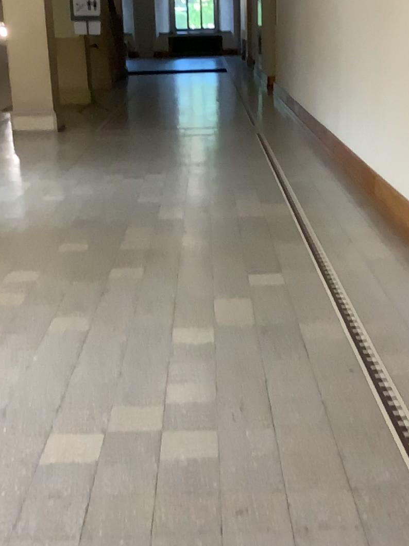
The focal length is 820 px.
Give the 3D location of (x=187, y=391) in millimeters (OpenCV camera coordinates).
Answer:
(-65, 464, 3240)

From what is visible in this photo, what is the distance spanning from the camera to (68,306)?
4184 millimetres

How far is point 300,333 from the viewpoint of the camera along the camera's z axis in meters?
3.76

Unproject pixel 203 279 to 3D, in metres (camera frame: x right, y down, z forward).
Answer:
(-0.01, 0.03, 4.52)

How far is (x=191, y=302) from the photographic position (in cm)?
419

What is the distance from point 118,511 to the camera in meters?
2.47

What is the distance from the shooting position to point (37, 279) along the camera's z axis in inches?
181

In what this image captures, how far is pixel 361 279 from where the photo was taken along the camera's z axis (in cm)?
445

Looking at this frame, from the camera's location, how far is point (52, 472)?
2687 mm

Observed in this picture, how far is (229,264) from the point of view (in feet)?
15.6

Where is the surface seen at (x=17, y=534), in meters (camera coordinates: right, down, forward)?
(-0.53, 0.74, 2.37)

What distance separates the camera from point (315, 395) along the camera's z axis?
3174 millimetres
